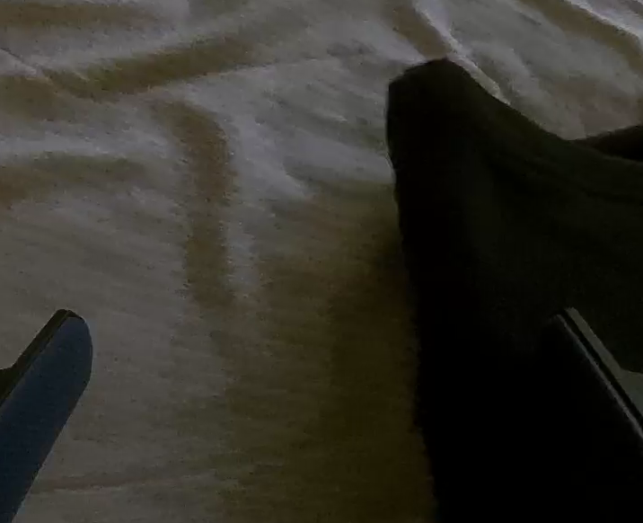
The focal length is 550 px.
[request] Which one is more distant from the lens: the spot at 49,343 or the spot at 414,428?
[reply] spot at 414,428
[request] Does the camera see the spot at 419,483 at a greater distance than the spot at 118,24?
[reply] No.
[request] Depth to the spot at 72,165, please. I need it in metres.
[reply] 0.141
[request] What depth does the camera see the spot at 96,115 at (metres)?
[reply] 0.148
[request] In this picture, how far from the camera is the spot at 383,510 (metres)?
[reply] 0.130
